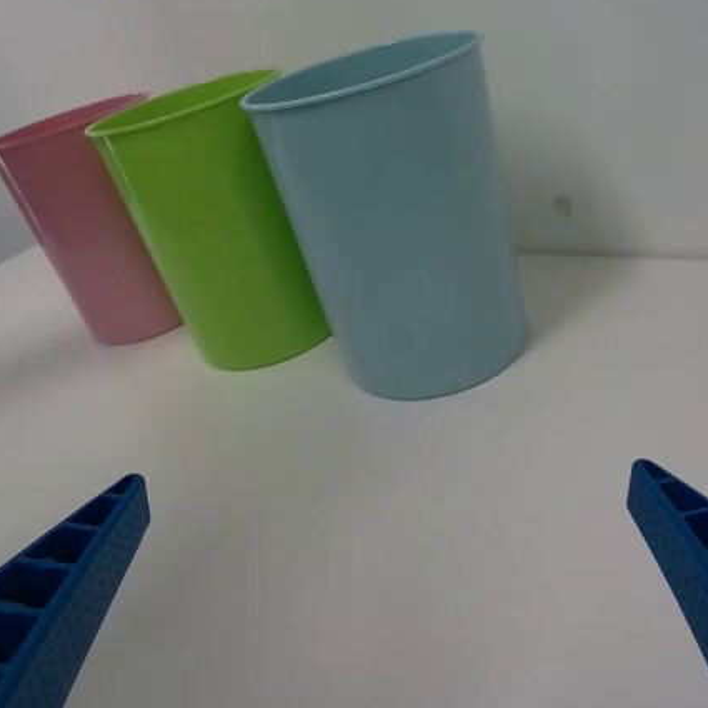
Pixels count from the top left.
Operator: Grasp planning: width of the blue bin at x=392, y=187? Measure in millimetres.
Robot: 138 millimeters
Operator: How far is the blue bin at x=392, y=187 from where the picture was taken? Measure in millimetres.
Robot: 388 millimeters
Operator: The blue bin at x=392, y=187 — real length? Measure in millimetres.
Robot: 268 millimeters
